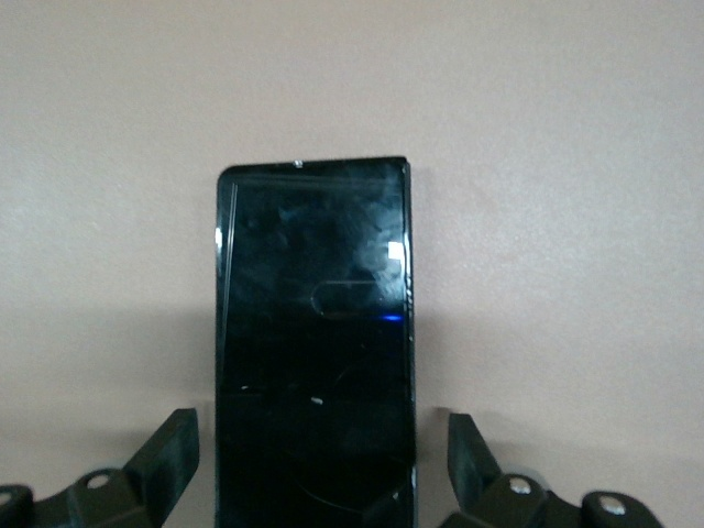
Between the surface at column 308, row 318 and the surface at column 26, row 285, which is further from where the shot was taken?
The surface at column 26, row 285
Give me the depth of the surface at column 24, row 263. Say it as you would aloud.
Eighteen centimetres
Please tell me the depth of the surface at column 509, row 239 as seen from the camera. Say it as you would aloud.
Sixteen centimetres
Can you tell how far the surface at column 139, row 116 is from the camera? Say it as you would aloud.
Eighteen centimetres
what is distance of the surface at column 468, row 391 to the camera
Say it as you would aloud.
Sixteen centimetres
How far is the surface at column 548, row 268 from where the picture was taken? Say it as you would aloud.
Sixteen centimetres
